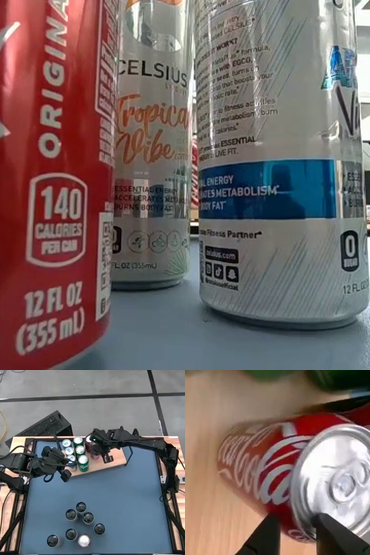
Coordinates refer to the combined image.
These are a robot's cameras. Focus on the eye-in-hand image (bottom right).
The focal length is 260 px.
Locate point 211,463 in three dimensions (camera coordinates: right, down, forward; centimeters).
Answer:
(-5.3, 0.1, 20.3)

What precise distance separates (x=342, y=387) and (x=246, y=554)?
7.05 inches

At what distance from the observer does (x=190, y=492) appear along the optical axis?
19.9 centimetres

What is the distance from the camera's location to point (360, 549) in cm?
7.2

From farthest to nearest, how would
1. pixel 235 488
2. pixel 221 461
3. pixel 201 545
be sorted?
1. pixel 201 545
2. pixel 221 461
3. pixel 235 488

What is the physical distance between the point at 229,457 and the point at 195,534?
0.082m

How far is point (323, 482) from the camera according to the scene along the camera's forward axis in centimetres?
10.5

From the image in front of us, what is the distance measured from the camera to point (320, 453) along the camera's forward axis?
0.342 feet

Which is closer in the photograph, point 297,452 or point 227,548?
point 297,452

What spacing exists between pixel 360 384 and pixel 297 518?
13.1 centimetres

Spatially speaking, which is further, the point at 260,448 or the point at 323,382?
the point at 323,382

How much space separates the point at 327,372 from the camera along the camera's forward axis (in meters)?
0.207

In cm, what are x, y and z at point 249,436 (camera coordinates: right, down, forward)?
(-1.6, -1.4, 14.4)

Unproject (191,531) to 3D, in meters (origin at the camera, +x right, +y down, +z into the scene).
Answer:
(-0.069, 0.056, 0.202)

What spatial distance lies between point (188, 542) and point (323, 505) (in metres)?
0.141

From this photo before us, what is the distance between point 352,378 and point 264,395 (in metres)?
0.070

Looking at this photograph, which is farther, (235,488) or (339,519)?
(235,488)

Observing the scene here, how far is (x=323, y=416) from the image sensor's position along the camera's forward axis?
116mm

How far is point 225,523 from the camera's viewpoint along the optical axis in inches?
8.38

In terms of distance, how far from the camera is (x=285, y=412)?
0.225 metres

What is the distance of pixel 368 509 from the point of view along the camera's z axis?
116 mm

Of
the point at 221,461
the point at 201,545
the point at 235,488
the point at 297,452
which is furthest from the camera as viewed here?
the point at 201,545

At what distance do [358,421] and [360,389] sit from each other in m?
0.069
